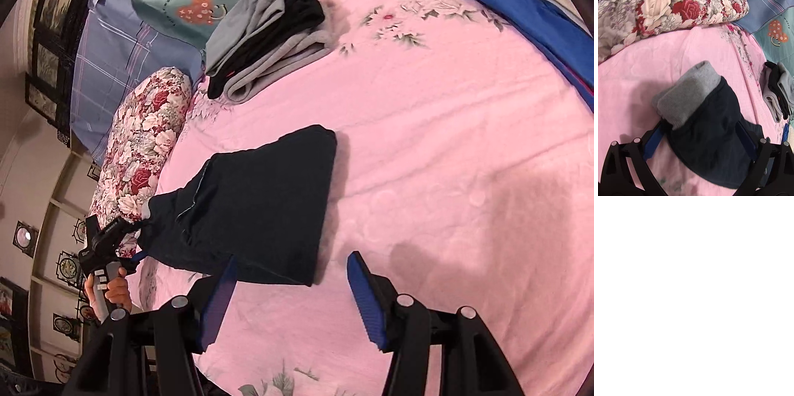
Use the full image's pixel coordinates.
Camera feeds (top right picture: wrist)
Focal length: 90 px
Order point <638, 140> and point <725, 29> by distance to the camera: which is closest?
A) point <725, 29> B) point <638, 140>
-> B
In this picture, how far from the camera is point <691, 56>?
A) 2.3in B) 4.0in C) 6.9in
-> C
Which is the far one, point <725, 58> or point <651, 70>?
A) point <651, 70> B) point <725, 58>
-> B
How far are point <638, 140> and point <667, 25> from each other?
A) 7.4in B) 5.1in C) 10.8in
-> A
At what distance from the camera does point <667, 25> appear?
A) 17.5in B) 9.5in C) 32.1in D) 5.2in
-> D
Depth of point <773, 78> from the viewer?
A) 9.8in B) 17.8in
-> A
